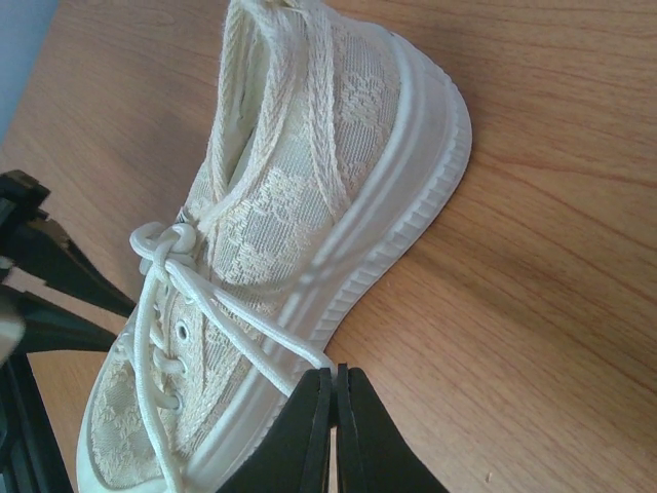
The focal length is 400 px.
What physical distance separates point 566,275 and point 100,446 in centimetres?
20.4

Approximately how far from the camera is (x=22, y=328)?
20.7 centimetres

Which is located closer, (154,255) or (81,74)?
(154,255)

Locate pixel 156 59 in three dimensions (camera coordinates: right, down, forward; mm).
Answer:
(-140, -152, 324)

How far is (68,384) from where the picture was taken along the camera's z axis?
315 mm

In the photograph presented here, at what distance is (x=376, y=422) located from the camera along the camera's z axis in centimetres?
6.4

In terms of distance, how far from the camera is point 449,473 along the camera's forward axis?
141 mm

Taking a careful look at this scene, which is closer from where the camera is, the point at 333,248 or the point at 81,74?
the point at 333,248

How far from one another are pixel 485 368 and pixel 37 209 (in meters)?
0.242

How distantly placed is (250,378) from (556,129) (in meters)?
0.139

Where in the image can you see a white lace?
(234,336)

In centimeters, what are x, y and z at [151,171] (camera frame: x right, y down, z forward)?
(-13.2, -5.6, 29.7)

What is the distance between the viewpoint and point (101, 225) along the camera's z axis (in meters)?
0.329

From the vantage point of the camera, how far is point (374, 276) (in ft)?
0.510

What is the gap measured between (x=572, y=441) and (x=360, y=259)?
0.285 ft

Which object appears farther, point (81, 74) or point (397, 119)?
point (81, 74)

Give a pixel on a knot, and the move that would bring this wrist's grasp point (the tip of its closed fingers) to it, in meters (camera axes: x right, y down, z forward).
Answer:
(164,241), offset (-0.057, -0.035, 0.041)

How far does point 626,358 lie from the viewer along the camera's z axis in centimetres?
11.8

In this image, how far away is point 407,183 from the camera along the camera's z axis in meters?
0.134
